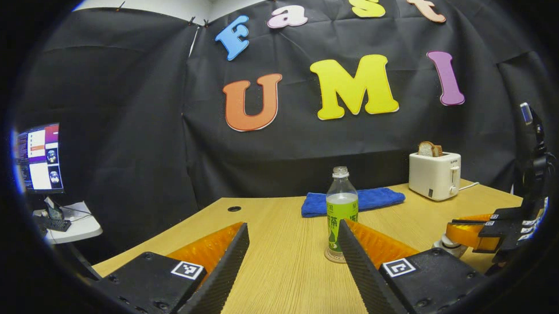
> How far does the pale wooden table at 279,282 sit from the point at 331,173 in inches? Leave out the unit.
19.9
> Depth ordering question: the point at 331,173 in front of the pale wooden table at 279,282 relative to the camera? True or false?
false
> Which is the more faraway one, the point at 268,89 or the point at 253,276?
point at 268,89
> i need the depth for the point at 178,147
In inches, please. Leave out the unit.
32.2
